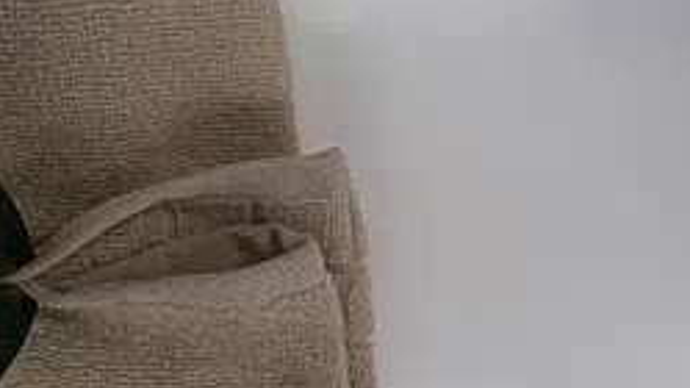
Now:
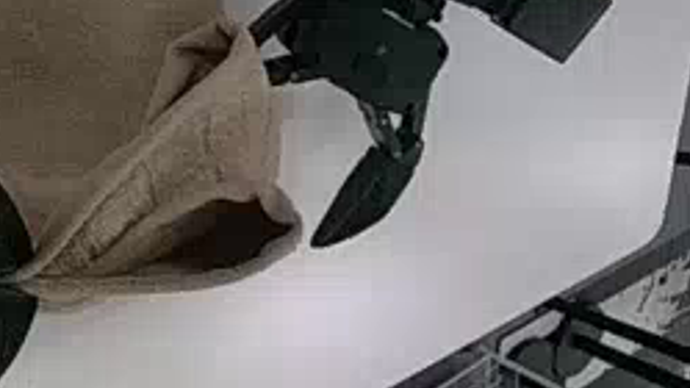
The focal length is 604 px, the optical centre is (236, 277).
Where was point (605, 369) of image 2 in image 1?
out of view
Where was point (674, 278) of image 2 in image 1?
out of view
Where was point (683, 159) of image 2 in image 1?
out of view
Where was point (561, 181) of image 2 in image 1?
out of view
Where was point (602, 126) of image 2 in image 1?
out of view
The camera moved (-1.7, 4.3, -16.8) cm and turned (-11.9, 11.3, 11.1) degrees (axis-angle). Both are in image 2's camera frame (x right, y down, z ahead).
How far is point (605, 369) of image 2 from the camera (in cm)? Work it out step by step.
Same point in image 1: out of view, so can't triangulate
Depth: about 259.4 cm
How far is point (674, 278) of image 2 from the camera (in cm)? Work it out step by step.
Same point in image 1: out of view, so can't triangulate
Depth: about 266.3 cm
